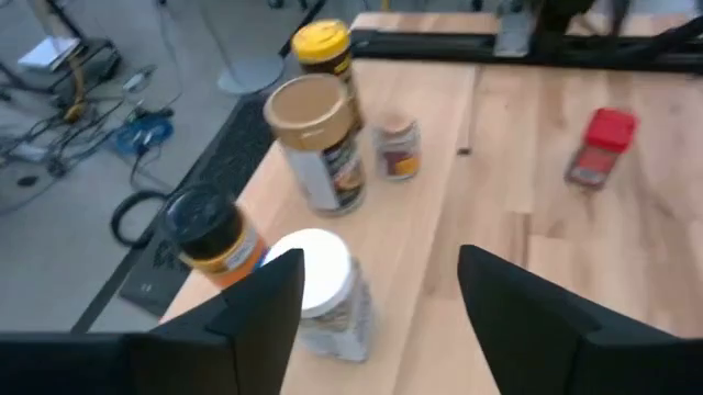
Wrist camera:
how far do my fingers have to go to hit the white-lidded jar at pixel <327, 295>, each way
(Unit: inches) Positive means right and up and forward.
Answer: (-0.9, -1.7, 1.8)
